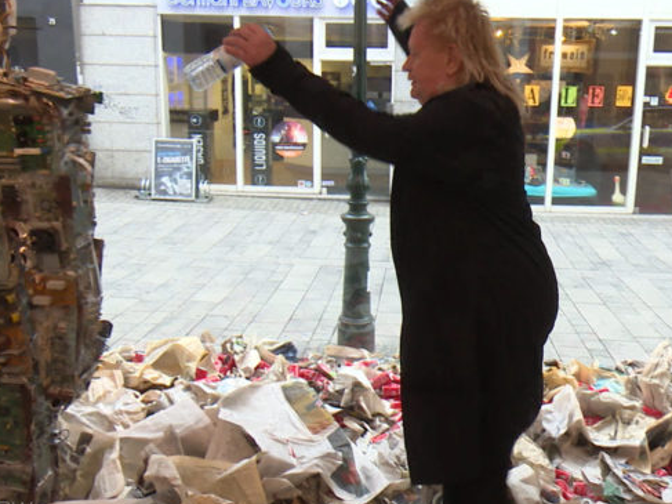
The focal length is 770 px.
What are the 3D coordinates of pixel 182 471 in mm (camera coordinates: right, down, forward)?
(-474, 681, 2397)

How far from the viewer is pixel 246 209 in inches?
337

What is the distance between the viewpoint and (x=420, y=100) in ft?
6.64

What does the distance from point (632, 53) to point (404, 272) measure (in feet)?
24.3

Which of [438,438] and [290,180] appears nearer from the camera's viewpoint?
[438,438]

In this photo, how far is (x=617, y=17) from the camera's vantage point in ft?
26.0

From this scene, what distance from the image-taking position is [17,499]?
2110mm

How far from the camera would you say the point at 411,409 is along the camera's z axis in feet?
6.59

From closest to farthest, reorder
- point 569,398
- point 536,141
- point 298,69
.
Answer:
point 298,69
point 569,398
point 536,141

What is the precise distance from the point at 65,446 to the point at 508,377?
4.25 feet

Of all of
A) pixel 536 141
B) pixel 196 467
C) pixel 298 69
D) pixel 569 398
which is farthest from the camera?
pixel 536 141

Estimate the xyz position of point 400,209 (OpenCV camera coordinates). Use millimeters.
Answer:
(164, -108, 1933)

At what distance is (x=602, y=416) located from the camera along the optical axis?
3311mm

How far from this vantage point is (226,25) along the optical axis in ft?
27.4

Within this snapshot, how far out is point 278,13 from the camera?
8138 millimetres

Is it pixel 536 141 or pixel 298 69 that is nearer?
pixel 298 69

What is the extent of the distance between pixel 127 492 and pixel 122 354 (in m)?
1.60

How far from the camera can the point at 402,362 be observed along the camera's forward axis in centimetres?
204

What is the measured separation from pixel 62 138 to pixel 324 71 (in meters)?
6.77

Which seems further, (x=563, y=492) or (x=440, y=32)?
(x=563, y=492)

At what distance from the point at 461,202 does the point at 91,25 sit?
786 cm

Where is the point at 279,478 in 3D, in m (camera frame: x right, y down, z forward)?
(-0.18, 0.72, 2.45)

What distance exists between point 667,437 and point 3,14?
2821mm
